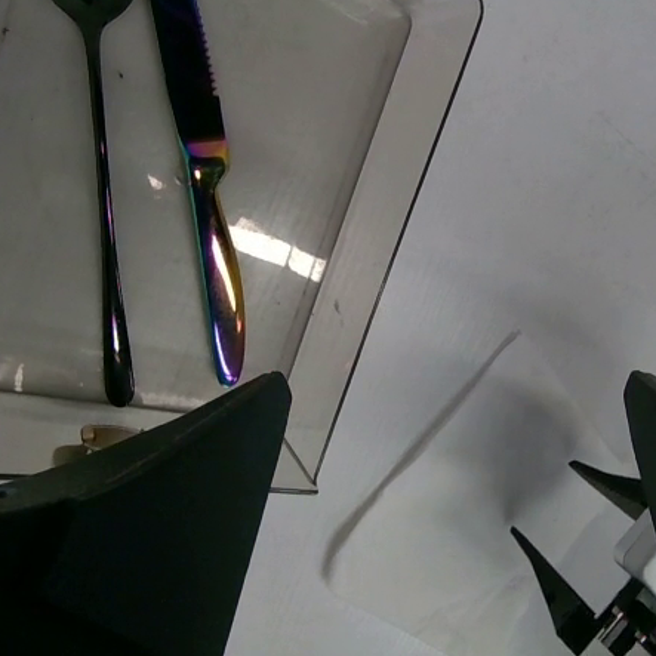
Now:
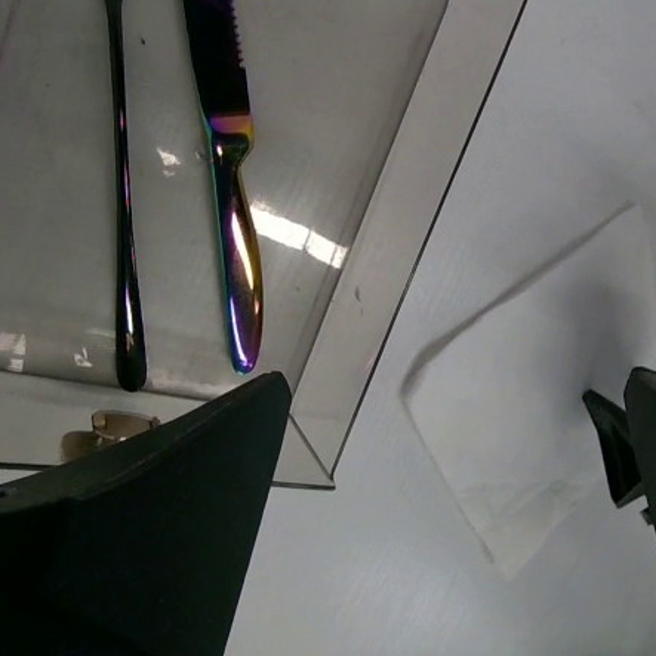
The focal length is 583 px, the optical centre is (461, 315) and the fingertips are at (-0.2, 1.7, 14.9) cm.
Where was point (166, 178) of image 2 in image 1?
[147, 201]
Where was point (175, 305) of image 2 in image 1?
[160, 322]
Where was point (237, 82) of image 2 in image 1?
[212, 109]
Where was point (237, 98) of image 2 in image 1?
[212, 124]
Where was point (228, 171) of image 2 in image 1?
[206, 193]
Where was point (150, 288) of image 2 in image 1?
[135, 306]
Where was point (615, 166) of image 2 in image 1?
[583, 172]
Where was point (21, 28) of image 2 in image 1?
[6, 68]
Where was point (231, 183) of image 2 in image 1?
[210, 204]
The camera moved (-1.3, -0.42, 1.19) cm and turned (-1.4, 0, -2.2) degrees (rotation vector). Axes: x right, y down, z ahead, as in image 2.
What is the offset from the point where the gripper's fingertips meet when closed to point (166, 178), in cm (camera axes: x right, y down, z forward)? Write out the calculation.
Same point in image 1: (147, 201)
Lens distortion: small
With the camera's turn undone = (147, 201) rotated by (1.4, 0, 2.2) degrees = (150, 174)
Parallax in x = 150 − 166 = -16 px
Pixels from centre = 150 − 461 = -311 px
Depth = (focal length × move right − pixels from centre × move ahead) / parallax = (583 × (-1.3) − (-311) × 1.19) / (-16) = (-757.9 − (-370.09)) / (-16) = -387.81 / (-16) = 24.2 cm
Right of the camera ≈ -12.4 cm
Down from the camera ≈ -5.8 cm
From the fingertips = (right, down, depth) − fingertips = (-12.4, -5.8, 24.2) − (-0.2, 1.7, 14.9) = (-12.2, -7.5, 9.3) cm
Would the fingertips close on that exact spot? no
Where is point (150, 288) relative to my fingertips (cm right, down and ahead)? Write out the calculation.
Same point in image 1: (135, 306)
Lens distortion: small, but the parallax is too slight for a reliable depth
Depth by eye ≈ 24.2 cm
Right of the camera = (x − centre x) × depth / focal length = (150 − 461) × 24.2 / 583 = -12.9 cm
Down from the camera = (y − centre y) × depth / focal length = (288 − 315) × 24.2 / 583 = -1.1 cm
From the fingertips = (right, down, depth) − fingertips = (-12.9, -1.1, 24.2) − (-0.2, 1.7, 14.9) = (-12.7, -2.8, 9.3) cm
Would the fingertips close on that exact spot? no
